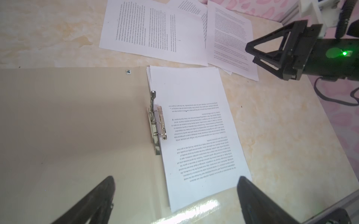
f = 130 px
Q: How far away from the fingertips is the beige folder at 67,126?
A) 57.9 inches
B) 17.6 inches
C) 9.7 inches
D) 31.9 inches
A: C
